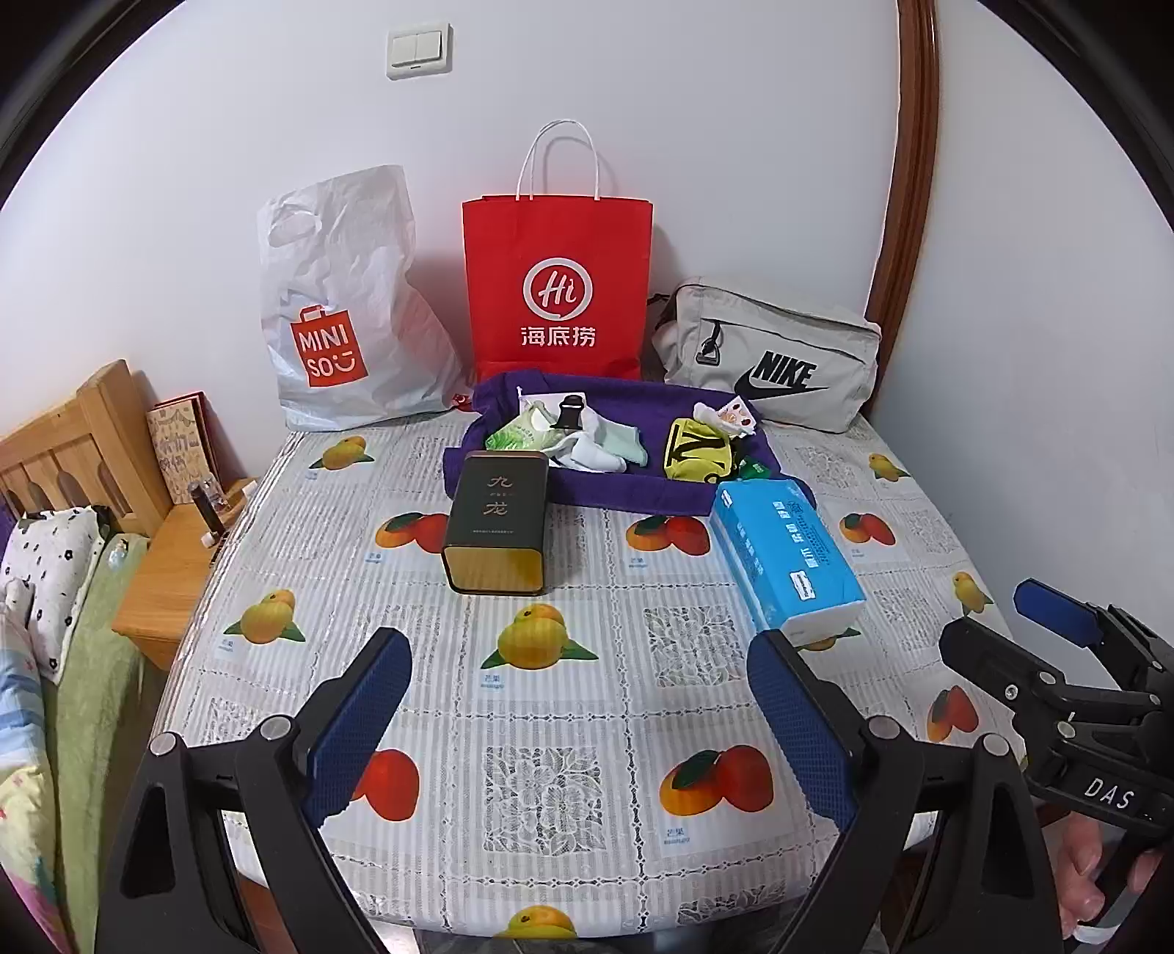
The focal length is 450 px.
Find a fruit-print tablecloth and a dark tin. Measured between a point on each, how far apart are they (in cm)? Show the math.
Fruit-print tablecloth: pixel (566, 764), depth ≈ 27.1 cm
Dark tin: pixel (500, 522), depth ≈ 35.0 cm
Offset in the image plane ≈ 17.1 cm
Depth offset = 35.0 − 27.1 = 7.9 cm
Straight-line distance = √(offset in the image plane² + depth offset²) = √(17.1² + 7.9²) = 18.8 cm
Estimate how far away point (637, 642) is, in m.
0.347
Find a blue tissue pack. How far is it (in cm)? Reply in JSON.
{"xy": [789, 558], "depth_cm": 33.9}
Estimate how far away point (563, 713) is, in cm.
29.9
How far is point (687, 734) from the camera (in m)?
0.290
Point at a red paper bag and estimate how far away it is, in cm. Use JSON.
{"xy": [558, 287], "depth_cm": 50.6}
